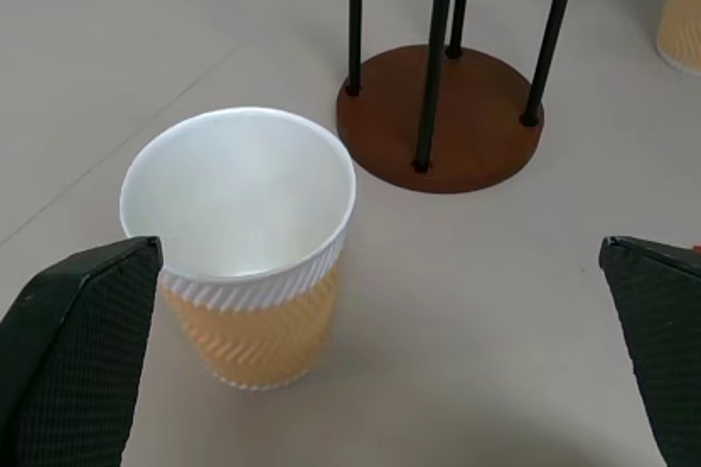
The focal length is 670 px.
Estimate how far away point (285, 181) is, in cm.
23.4
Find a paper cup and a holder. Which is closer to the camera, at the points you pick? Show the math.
Paper cup: at (246, 189), depth ≈ 23.9 cm
Holder: at (482, 140), depth ≈ 32.4 cm
Comparison: 23.9 < 32.4
Answer: paper cup
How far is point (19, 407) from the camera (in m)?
0.06
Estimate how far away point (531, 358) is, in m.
0.26
